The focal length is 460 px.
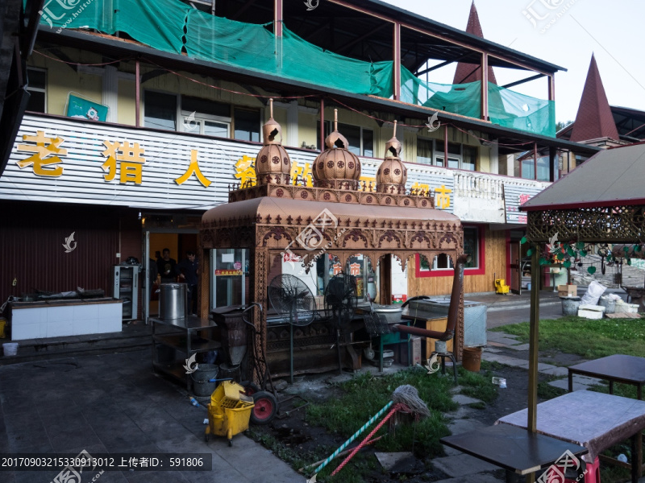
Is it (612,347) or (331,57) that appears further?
(331,57)

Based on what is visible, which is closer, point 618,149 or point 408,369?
point 618,149

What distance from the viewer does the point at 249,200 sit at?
8.16m

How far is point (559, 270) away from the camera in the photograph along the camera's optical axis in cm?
2330

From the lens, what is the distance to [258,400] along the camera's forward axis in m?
6.30

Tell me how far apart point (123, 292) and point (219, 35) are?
7314 millimetres

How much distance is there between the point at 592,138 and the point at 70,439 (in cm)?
2924

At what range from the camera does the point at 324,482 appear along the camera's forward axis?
4.74 metres

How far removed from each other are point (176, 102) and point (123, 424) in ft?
31.6

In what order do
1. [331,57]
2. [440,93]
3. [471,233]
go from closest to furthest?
[331,57] → [440,93] → [471,233]

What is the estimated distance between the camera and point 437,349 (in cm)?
904

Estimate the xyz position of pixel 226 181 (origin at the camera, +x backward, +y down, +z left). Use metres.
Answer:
(-12.09, -1.58, 2.53)

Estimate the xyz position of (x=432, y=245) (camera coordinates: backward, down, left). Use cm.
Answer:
(-956, 7, -226)

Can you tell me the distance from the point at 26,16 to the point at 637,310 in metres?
19.2

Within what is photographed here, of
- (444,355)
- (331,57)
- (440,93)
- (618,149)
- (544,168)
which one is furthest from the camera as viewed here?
(544,168)

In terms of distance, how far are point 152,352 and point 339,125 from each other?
10622mm

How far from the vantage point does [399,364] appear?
9677 millimetres

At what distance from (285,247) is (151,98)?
25.4 feet

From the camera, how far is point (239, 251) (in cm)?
1381

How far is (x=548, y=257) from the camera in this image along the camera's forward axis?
4623mm

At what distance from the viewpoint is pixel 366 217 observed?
8.61 m

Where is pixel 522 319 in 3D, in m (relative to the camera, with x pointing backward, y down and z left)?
(-15.71, 2.65, -6.71)

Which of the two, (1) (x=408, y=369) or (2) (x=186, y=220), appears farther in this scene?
(2) (x=186, y=220)
